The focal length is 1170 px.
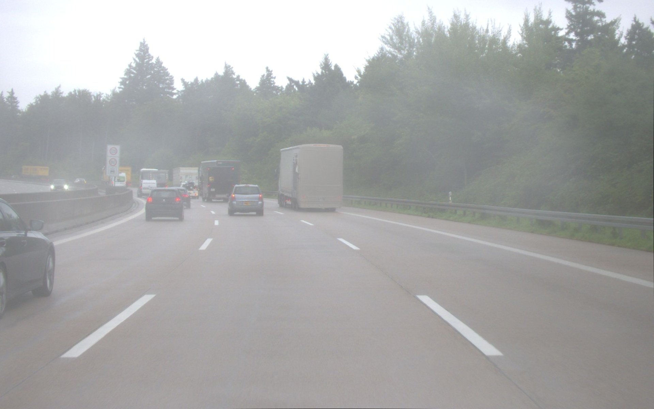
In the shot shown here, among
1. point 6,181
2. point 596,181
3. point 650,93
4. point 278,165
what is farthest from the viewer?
point 278,165

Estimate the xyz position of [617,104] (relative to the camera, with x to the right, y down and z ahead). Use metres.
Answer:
(12.42, -4.03, 49.57)

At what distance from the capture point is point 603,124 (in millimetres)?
48957

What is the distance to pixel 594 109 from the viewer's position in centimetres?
5435

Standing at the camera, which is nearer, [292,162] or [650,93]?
[650,93]

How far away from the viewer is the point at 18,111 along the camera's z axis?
10686 mm

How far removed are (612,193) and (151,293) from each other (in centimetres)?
3206

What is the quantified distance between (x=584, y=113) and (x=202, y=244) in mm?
28990

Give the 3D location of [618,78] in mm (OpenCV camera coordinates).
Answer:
(14594, -5999, 58061)

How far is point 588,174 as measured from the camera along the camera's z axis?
49.1m

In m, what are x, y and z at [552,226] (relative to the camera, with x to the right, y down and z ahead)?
(7.65, 0.88, 39.17)

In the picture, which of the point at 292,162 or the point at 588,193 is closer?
the point at 588,193

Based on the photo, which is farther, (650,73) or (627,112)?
(650,73)

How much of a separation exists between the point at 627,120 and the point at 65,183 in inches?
1601

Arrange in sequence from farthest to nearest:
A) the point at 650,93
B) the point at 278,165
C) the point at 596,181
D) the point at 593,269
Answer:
the point at 278,165 > the point at 650,93 > the point at 596,181 > the point at 593,269

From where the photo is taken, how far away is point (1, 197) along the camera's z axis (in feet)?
35.4

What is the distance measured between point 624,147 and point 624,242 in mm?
17948

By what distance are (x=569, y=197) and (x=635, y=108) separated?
458 centimetres

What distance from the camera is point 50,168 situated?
34.8 ft

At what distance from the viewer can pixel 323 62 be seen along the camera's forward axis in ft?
221

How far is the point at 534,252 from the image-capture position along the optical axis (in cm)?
2674

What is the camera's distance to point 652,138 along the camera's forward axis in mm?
45099

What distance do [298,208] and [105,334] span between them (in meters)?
55.8
